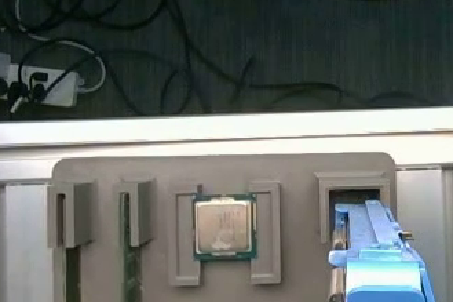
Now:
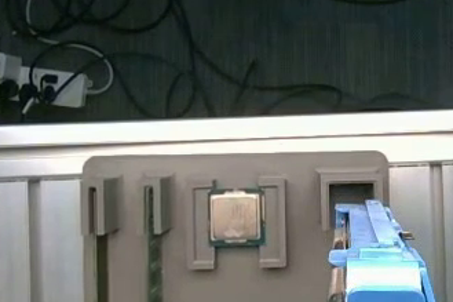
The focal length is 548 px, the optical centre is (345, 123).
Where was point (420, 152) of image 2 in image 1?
[430, 153]
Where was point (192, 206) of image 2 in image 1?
[174, 214]
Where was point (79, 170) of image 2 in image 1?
[49, 174]
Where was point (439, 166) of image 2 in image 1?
[452, 169]
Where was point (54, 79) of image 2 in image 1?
[44, 77]
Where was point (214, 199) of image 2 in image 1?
[199, 206]
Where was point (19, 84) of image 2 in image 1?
[8, 83]
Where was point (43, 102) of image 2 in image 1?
[32, 101]
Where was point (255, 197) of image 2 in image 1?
[246, 205]
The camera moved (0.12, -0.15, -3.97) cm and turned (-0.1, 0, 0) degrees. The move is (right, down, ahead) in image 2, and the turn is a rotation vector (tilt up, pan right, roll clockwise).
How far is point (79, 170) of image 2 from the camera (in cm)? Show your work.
In image 1: (49, 174)
Lens distortion: small
Corrected for the turn = (49, 174) rotated by (0.1, 0, 0) degrees = (49, 173)
Shift in x = 49 − 79 = -30 px
Pixels from centre = 49 − 345 = -296 px
Depth = (focal length × move right − pixels from centre × move ahead) ÷ shift = (548 × 0.12 − (-296) × (-3.97)) ÷ (-30) = (65.76 − 1175.12) ÷ (-30) = -1109.36 ÷ (-30) = 37.0 cm
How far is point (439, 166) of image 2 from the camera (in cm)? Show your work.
In image 1: (452, 169)
Lens distortion: small
Corrected for the turn = (452, 169) rotated by (0.1, 0, 0) degrees = (452, 168)
Shift in x = 452 − 439 = 13 px
Pixels from centre = 452 − 345 = 107 px
Depth = (focal length × move right − pixels from centre × move ahead) ÷ shift = (548 × 0.12 − 107 × (-3.97)) ÷ 13 = (65.76 − (-424.79)) ÷ 13 = 490.55 ÷ 13 = 37.7 cm
